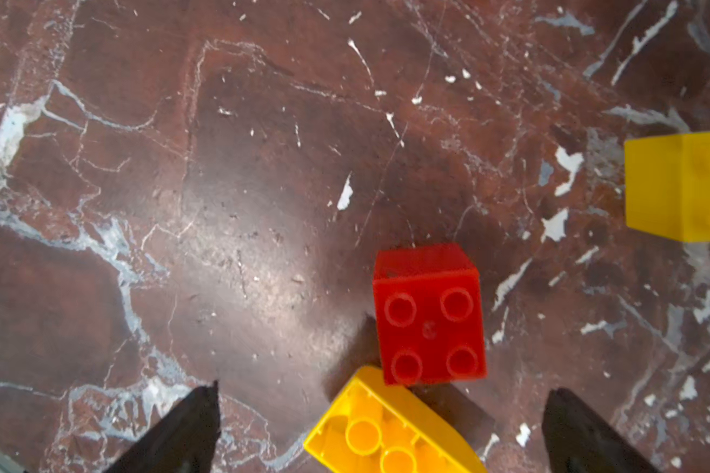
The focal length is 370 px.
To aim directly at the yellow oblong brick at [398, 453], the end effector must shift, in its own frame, down.
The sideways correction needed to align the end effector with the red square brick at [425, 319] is 14mm to the right.
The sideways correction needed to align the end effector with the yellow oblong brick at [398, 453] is 7mm to the right.
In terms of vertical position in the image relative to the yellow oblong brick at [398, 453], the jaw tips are further up.
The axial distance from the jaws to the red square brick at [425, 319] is 20mm.
